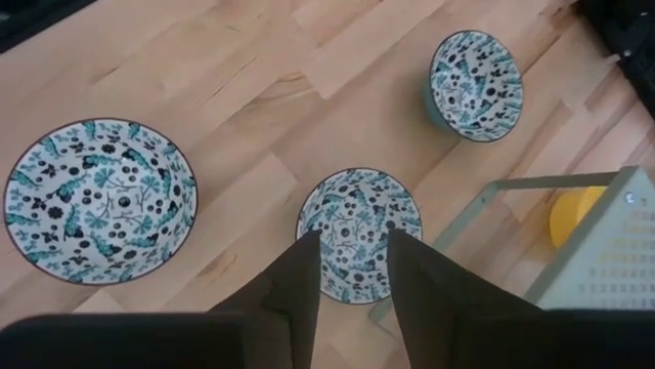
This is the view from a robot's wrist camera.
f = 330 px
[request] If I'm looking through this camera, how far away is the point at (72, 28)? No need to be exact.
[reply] Roughly 11 in
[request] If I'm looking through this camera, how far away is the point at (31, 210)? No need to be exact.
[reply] Roughly 9 in
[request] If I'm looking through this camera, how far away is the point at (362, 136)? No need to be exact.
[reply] Roughly 14 in
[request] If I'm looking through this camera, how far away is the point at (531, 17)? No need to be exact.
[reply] Roughly 18 in
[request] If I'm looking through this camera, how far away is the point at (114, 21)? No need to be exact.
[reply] Roughly 12 in
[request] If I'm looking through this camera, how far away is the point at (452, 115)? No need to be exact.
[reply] Roughly 15 in
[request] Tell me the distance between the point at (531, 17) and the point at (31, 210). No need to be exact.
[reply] Roughly 23 in
